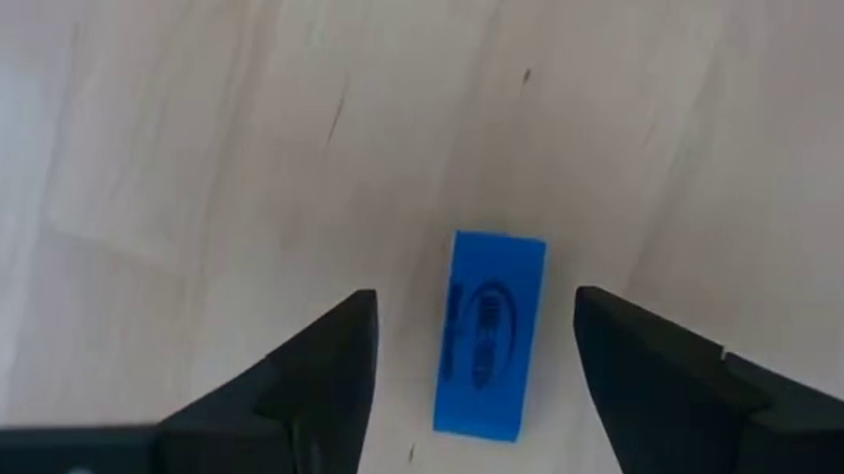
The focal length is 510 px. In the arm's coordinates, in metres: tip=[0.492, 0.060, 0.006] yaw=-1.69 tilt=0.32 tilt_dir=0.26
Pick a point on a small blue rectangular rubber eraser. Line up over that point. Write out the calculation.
Small blue rectangular rubber eraser: at (495, 276)
Spot straight below the gripper: (480, 315)
Offset right in the image ~ 0.003 m
Offset up in the image ~ 0.008 m
Image right, in the arm's axes = (cos(yaw), sin(yaw)) = (cos(-1.69), sin(-1.69)) = (-0.119, -0.993)
Image up, in the arm's axes = (-sin(yaw), cos(yaw)) = (0.993, -0.119)
Move = offset right * image right + offset up * image up = 0.003 * (-0.119, -0.993) + 0.008 * (0.993, -0.119) = (0.008, -0.004) m
New position = tip + move = (0.492, 0.060) + (0.008, -0.004) = (0.500, 0.056) m
Length of the move = sqrt(0.008**2 + (-0.004)**2) = 0.009 m
Already lined up (within 0.02 m)? 0.009 < 0.02, so yes
